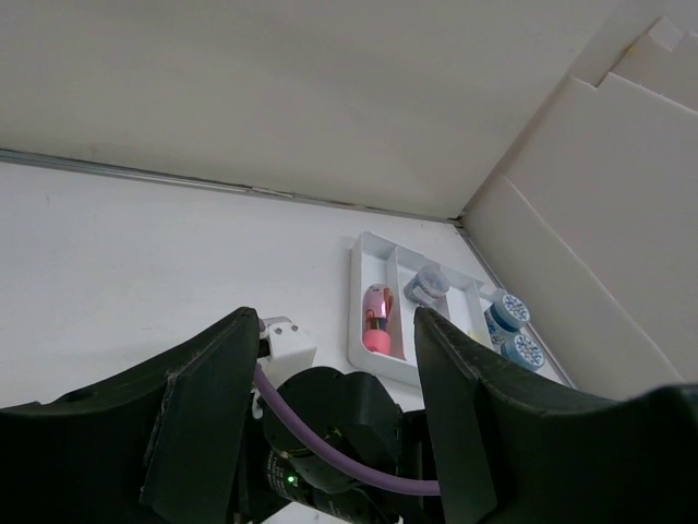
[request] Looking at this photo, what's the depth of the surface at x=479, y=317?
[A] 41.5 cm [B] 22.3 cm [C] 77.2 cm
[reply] C
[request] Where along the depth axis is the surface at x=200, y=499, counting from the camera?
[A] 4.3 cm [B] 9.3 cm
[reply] B
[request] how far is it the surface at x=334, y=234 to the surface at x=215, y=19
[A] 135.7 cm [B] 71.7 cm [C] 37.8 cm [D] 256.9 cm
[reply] C
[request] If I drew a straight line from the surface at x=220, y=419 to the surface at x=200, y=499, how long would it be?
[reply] 1.9 cm.
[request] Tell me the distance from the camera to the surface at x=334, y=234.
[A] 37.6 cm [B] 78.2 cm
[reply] B
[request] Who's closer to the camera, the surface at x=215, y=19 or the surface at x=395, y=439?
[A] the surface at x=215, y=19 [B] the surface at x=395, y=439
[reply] B
